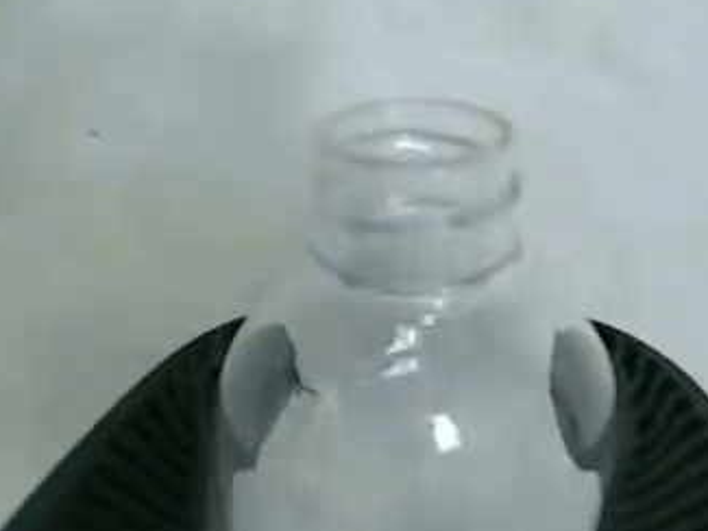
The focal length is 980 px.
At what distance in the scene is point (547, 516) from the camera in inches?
5.09

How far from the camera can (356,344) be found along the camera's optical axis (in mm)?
127

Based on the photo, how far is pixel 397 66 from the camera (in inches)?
4.91

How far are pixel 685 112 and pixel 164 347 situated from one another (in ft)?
0.25

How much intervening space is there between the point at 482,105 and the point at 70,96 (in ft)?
0.17

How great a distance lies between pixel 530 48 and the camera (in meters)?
0.12

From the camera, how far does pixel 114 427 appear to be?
0.11 metres

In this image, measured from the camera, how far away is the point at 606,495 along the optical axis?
0.10 metres

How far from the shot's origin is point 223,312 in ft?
0.45

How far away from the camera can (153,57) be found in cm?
12.7

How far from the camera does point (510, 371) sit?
0.415 feet

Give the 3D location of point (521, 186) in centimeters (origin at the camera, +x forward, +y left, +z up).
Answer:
(12.9, -2.2, 1.1)

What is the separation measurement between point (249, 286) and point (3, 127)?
0.04m

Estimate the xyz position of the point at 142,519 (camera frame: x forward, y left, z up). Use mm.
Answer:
(97, 20, -24)

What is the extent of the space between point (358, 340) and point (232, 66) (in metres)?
0.04

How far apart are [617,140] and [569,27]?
0.02m

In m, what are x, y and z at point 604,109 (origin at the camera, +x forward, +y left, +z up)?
(0.125, -0.033, 0.020)
